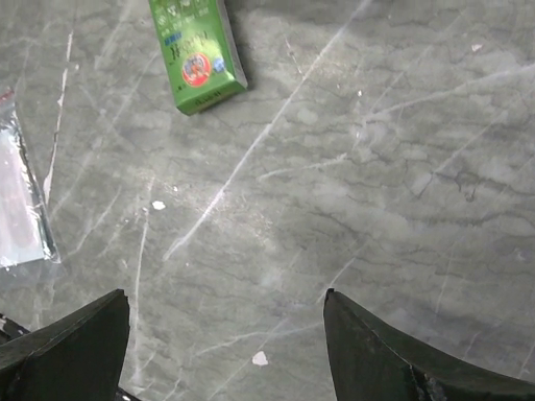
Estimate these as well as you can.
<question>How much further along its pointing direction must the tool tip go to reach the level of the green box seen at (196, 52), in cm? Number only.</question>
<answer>11.3</answer>
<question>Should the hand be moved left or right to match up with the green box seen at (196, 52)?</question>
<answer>left</answer>
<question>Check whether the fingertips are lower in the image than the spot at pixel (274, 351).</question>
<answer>no</answer>
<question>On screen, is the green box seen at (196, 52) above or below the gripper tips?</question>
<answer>above</answer>
